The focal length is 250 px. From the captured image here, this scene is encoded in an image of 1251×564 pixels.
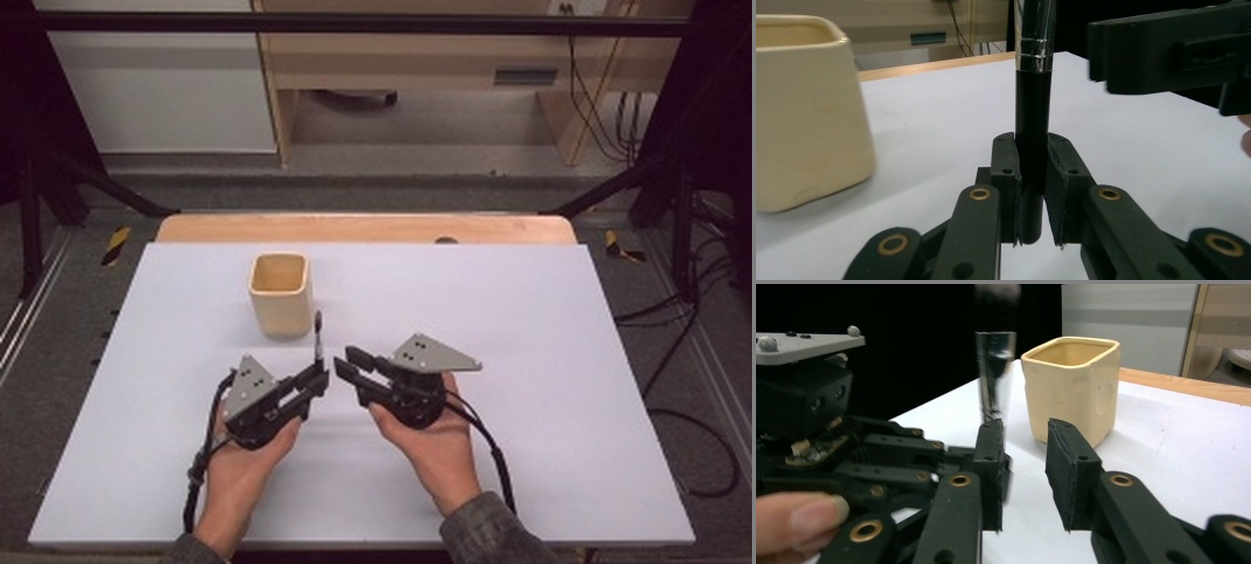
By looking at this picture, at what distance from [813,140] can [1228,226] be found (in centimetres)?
31.2

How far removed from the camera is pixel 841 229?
16.8 cm

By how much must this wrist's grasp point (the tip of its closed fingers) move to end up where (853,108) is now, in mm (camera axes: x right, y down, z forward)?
(-108, -28, 51)

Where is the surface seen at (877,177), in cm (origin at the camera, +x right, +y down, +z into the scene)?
(-10.6, 3.1, 21.0)

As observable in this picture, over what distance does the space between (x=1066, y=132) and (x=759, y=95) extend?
0.867 ft

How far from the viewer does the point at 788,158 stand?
0.500ft

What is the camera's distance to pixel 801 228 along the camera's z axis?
6.52 inches

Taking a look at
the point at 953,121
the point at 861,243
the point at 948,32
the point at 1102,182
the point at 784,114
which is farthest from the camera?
the point at 948,32

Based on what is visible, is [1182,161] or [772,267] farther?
[1182,161]

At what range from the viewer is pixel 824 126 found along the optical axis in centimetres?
15.5

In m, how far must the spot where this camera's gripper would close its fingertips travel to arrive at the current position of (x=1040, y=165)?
0.023

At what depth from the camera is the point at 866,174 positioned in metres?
0.195

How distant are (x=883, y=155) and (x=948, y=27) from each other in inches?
56.75

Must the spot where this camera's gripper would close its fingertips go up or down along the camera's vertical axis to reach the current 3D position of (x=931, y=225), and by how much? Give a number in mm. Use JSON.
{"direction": "down", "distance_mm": 53}

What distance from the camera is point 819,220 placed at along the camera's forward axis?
172mm

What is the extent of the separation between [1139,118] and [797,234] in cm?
38.4

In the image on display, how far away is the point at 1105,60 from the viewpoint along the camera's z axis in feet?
0.286

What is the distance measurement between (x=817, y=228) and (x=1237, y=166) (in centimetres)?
39.8

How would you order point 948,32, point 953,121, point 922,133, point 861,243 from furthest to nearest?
point 948,32, point 953,121, point 922,133, point 861,243

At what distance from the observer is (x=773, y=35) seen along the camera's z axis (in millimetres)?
175

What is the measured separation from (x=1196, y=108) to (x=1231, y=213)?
238 millimetres

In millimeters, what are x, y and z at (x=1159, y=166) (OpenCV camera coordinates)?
(163, 27, 264)

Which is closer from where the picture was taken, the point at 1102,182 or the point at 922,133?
the point at 1102,182

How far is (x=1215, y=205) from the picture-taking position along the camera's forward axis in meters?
0.223

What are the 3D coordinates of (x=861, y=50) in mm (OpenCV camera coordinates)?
(-723, -454, 1276)

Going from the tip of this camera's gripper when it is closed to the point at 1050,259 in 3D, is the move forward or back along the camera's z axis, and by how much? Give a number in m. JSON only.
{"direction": "forward", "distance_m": 0.053}
